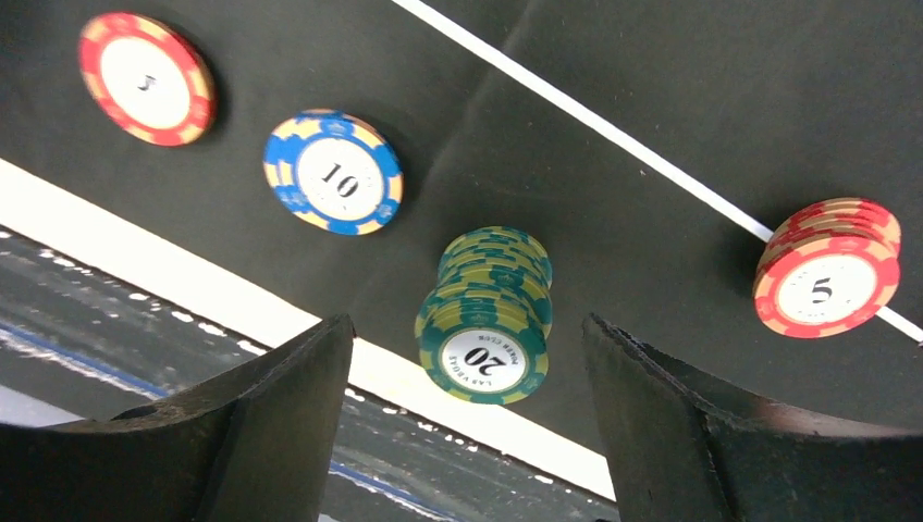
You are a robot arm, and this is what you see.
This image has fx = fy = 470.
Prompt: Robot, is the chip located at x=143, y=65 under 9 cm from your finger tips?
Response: No.

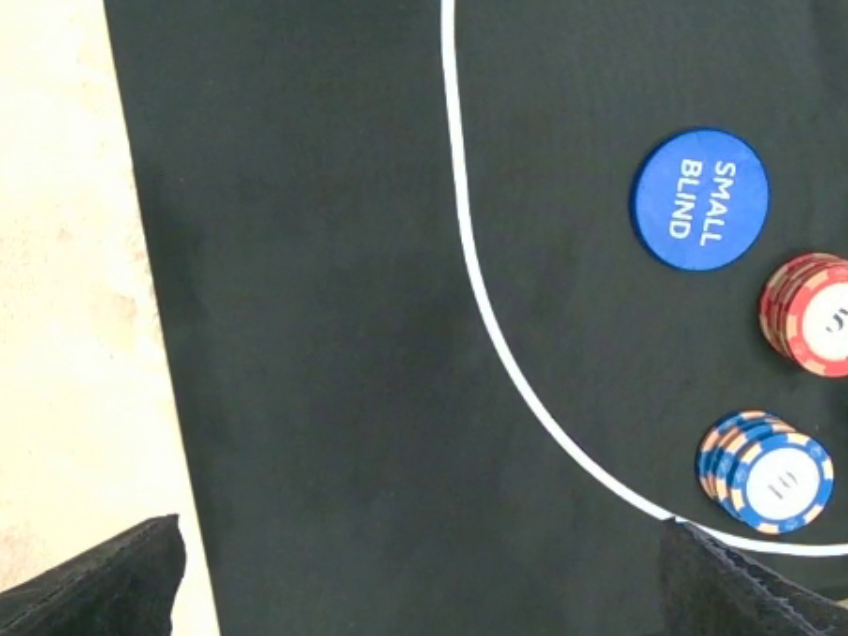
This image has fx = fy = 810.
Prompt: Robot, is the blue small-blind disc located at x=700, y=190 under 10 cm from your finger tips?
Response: No.

